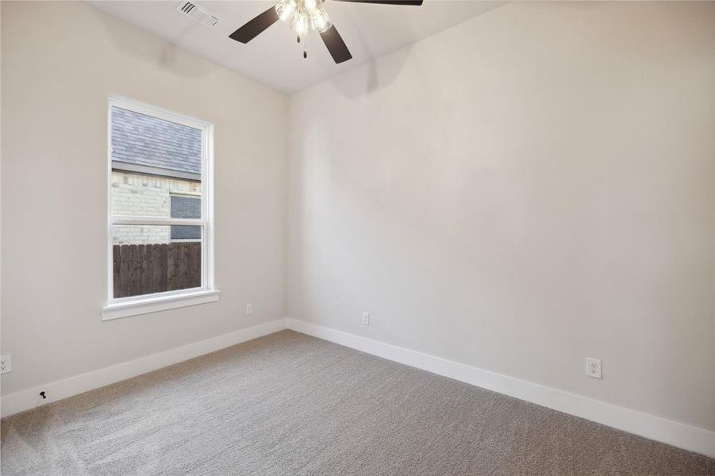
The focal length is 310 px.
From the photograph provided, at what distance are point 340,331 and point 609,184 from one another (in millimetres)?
2710

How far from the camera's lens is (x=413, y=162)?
290 centimetres

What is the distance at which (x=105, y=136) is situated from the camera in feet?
8.18

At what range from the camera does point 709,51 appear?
1749mm

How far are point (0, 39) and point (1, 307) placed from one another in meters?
1.74

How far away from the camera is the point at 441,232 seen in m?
2.74

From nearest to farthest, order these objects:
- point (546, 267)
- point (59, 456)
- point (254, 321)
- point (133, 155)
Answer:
point (59, 456), point (546, 267), point (133, 155), point (254, 321)

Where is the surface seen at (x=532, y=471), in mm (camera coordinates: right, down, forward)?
(908, 1216, 1620)

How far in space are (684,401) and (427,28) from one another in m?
3.16

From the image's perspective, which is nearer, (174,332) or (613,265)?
(613,265)

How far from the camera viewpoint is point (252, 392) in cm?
242

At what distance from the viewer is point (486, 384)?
2.50 meters

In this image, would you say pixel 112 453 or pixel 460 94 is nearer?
pixel 112 453

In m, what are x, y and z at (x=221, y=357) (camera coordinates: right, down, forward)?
(-1.34, 1.18, 3.07)

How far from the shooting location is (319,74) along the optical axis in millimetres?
3410

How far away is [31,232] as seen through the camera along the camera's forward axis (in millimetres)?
2156

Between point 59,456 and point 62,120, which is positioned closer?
point 59,456

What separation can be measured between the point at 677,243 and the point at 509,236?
0.91 meters

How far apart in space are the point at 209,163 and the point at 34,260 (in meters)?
1.59

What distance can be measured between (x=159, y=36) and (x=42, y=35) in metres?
0.83

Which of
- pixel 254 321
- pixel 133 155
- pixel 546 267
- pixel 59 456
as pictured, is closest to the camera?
pixel 59 456

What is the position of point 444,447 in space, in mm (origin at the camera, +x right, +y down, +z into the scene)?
(506, 1218, 1807)

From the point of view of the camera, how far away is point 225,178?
3.33 meters
